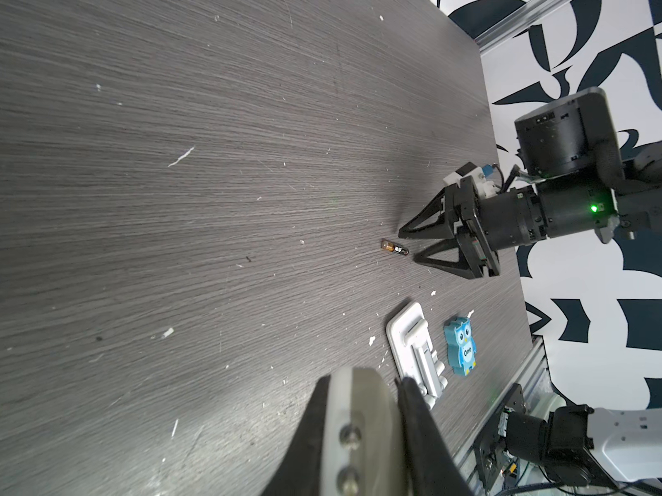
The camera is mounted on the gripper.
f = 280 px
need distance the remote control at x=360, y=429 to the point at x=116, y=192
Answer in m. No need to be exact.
0.21
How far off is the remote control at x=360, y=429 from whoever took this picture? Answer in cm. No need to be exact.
7
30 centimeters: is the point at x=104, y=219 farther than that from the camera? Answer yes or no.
No.
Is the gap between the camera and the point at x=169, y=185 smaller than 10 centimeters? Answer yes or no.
No.
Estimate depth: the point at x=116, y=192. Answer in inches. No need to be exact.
8
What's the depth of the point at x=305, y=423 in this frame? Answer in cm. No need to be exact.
7
